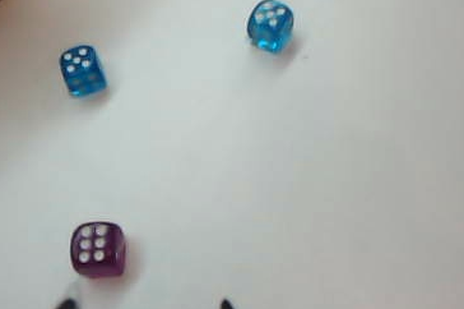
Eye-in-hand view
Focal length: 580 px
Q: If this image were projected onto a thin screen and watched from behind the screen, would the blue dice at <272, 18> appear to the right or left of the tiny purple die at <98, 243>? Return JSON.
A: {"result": "left"}
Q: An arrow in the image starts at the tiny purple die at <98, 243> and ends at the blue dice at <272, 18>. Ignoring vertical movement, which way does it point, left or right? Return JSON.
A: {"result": "right"}
